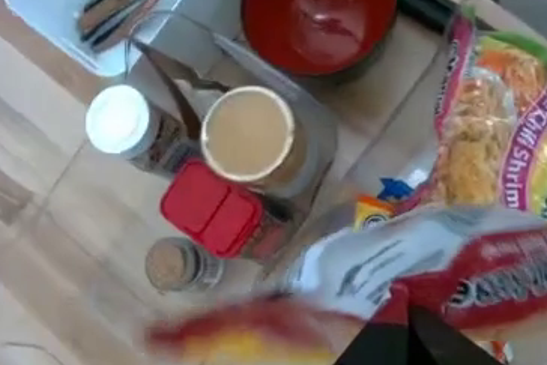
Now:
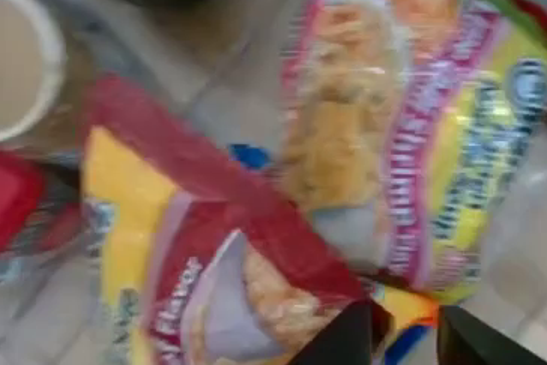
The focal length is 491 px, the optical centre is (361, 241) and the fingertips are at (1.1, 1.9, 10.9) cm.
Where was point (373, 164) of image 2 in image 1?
[494, 180]
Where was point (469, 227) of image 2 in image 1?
out of view
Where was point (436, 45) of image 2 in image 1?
[533, 101]
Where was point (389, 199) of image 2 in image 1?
[505, 203]
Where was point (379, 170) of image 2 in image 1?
[498, 184]
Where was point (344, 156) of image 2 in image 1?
[476, 175]
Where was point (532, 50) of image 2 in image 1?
out of view
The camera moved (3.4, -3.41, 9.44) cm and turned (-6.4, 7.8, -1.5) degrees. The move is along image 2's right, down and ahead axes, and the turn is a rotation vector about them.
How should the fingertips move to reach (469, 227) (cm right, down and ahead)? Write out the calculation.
Same point in image 1: out of view, so can't triangulate
Estimated depth ≈ 19.4 cm
Right of the camera = (x - centre x) × depth / focal length = (469 - 361) × 19.4 / 491 = 4.3 cm
Down from the camera = (y - centre y) × depth / focal length = (227 - 241) × 19.4 / 491 = -0.6 cm
From the fingertips = (right, down, depth) - fingertips = (4.3, -0.6, 19.4) - (1.1, 1.9, 10.9) = (3.2, -2.5, 8.5) cm
Between the fingers? no
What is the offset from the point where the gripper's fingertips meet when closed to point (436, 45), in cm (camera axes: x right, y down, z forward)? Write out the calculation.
Same point in image 1: (533, 101)
Lens distortion: small
Corrected for the turn = (533, 101) rotated by (6.4, -7.8, 1.5) degrees = (470, 50)
Shift in x = 470 - 436 = 34 px
Pixels from centre = 470 - 361 = 109 px
Depth = (focal length × move right - pixels from centre × move ahead) / shift = (491 × 3.4 - 109 × 9.44) / 34 = (1669.4 - 1028.96) / 34 = 640.44 / 34 = 18.8 cm
Right of the camera = (x - centre x) × depth / focal length = (436 - 361) × 18.8 / 491 = 2.9 cm
Down from the camera = (y - centre y) × depth / focal length = (45 - 241) × 18.8 / 491 = -7.5 cm
From the fingertips = (right, down, depth) - fingertips = (2.9, -7.5, 18.8) - (1.1, 1.9, 10.9) = (1.8, -9.4, 7.9) cm
Between the fingers? no
